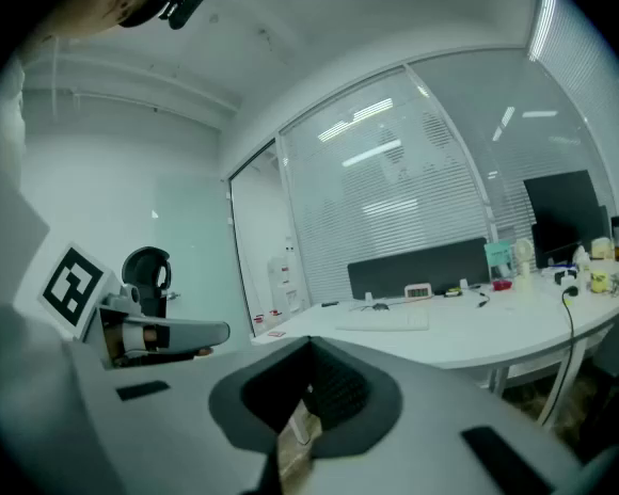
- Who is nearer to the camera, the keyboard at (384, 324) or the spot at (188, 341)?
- The spot at (188, 341)
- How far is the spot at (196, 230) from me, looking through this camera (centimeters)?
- ~158.5 centimeters
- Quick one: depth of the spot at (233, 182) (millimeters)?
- ~2003 millimeters
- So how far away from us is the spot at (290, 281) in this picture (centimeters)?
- ~239.5 centimeters
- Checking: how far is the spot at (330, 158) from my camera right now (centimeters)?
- ~114.9 centimeters
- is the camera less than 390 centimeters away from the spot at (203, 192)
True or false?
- True
